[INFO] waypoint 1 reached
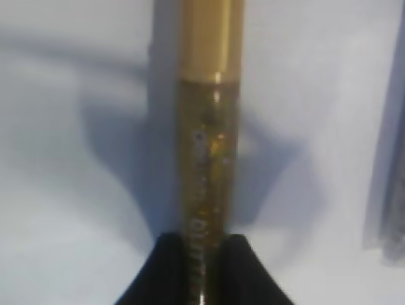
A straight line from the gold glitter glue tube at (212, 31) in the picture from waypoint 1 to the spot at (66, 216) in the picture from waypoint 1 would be 6 cm long.
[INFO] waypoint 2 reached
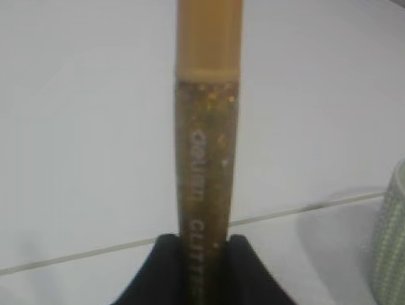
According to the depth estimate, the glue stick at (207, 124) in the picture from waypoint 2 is 10 cm from the camera.
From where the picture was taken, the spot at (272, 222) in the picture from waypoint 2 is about 37 cm away.
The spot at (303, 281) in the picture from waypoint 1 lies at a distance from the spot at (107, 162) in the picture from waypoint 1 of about 7 cm.
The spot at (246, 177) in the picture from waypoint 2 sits 41 cm from the camera.
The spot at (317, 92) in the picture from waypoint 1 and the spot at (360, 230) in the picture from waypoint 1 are 4 cm apart.
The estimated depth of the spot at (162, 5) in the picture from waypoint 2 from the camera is 73 cm.
